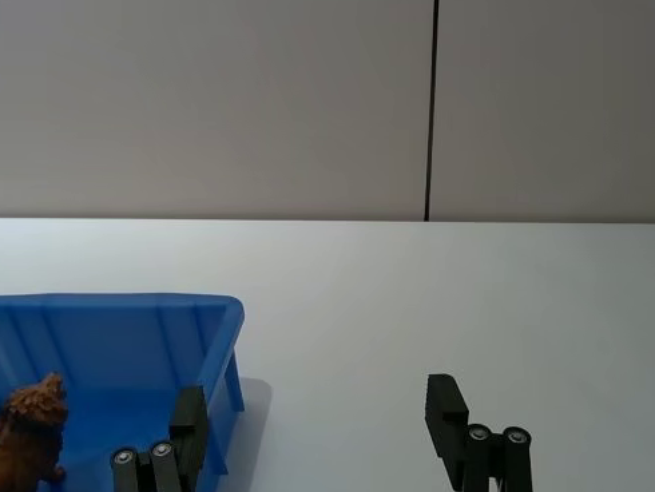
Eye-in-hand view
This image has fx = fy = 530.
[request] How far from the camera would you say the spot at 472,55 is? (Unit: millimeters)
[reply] 460 mm
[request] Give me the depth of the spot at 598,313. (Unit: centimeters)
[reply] 39.6 cm
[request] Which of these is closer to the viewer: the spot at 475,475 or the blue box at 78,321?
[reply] the spot at 475,475
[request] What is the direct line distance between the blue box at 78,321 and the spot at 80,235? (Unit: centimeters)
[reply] 25.7 cm
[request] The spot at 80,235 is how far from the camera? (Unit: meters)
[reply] 0.539 m
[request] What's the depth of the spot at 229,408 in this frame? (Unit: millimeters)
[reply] 304 mm
